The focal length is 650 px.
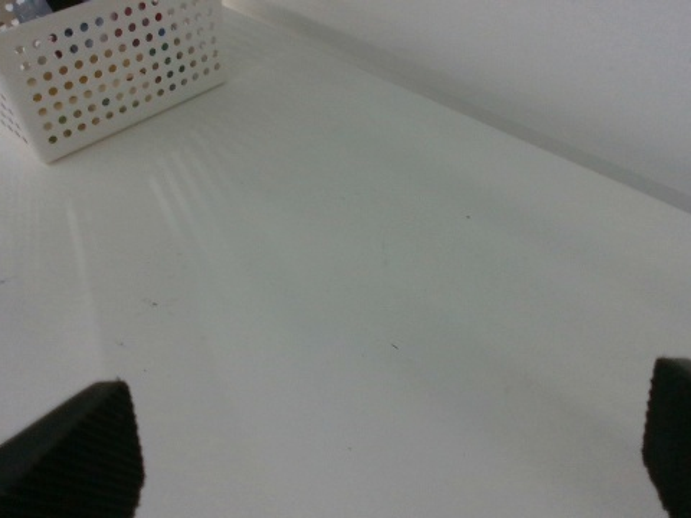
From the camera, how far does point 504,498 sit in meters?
0.422

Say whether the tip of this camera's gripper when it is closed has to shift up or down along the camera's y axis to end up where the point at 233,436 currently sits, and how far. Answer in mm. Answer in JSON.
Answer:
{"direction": "down", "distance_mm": 90}

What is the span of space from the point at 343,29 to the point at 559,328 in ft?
1.768

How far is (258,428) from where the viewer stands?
0.455m

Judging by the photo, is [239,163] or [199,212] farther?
[239,163]

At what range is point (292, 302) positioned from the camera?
1.762 ft

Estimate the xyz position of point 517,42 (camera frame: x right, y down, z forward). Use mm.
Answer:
(186, -234, 704)

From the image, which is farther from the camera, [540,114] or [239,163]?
[540,114]

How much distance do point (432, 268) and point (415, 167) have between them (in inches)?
5.63

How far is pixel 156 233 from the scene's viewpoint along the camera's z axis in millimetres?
596

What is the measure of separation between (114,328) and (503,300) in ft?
1.037

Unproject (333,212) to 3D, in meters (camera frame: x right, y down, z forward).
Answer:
(-0.012, -0.044, 0.617)

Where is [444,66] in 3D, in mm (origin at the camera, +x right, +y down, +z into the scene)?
(120, -234, 791)

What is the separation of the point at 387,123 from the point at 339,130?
57 millimetres

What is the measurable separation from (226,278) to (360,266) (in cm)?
11.5

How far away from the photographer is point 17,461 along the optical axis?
0.296ft

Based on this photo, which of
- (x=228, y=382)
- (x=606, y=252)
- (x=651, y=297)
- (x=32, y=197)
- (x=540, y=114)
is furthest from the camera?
(x=540, y=114)

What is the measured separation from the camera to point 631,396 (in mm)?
477

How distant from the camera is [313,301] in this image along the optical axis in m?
0.539

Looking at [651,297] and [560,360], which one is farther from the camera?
[651,297]

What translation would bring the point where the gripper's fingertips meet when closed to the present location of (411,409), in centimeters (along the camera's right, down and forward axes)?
(3.7, 7.6, 34.8)

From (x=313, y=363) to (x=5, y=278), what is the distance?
0.277 metres

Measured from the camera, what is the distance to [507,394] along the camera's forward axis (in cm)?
47.7

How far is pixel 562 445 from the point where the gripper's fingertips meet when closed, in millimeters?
371

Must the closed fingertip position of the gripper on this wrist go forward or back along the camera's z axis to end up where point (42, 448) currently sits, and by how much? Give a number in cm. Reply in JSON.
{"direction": "back", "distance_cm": 2.5}

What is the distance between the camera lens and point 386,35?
83.0 centimetres

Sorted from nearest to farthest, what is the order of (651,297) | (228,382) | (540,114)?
(228,382), (651,297), (540,114)
